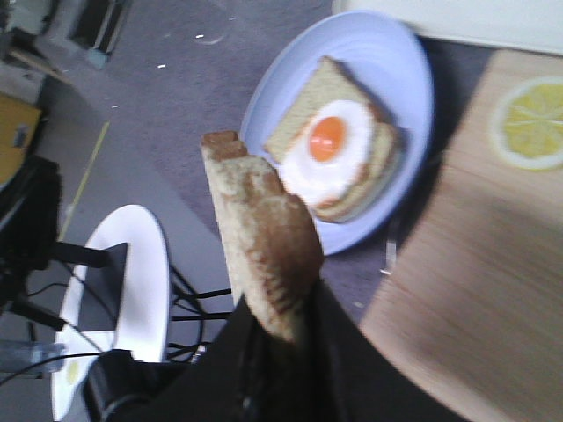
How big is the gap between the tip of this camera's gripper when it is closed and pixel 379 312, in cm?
20.3

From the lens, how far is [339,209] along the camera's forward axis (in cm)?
33.2

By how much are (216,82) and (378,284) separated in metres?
0.385

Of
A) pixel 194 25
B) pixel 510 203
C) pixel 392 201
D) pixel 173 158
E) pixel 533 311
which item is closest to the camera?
pixel 533 311

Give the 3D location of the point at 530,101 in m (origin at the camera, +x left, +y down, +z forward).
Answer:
(-0.151, -0.060, 0.262)

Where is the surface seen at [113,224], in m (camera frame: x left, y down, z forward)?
(0.268, 0.039, 0.707)

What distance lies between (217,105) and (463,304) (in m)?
0.410

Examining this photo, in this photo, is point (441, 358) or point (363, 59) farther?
point (363, 59)

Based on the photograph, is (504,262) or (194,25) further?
(194,25)

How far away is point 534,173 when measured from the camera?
9.87 inches

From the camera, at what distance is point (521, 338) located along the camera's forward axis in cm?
23.3

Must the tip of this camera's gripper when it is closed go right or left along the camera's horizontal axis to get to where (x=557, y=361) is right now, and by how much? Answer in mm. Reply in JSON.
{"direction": "right", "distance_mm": 136}

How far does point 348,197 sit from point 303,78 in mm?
164

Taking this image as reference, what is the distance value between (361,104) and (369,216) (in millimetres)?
90

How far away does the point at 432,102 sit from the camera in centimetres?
29.6

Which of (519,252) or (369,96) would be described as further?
(369,96)

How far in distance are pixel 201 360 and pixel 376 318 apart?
24.4 cm

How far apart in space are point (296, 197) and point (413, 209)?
0.755 ft

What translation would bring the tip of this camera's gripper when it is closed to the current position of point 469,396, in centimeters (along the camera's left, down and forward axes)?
(-10.4, 7.8, 12.8)

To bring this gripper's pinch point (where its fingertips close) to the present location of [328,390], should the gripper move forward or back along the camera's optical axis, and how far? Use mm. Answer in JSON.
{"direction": "back", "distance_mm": 40}

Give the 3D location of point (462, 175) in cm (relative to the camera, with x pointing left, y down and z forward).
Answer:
(-11.9, -1.7, 28.3)

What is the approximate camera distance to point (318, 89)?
389 mm

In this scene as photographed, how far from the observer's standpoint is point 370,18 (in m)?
0.361

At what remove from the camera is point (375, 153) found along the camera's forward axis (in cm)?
31.9

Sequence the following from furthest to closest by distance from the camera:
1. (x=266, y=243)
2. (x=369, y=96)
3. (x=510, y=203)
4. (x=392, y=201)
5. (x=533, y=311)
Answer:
(x=369, y=96) > (x=392, y=201) > (x=510, y=203) > (x=533, y=311) > (x=266, y=243)

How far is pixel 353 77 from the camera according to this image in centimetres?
38.6

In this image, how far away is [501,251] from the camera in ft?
0.827
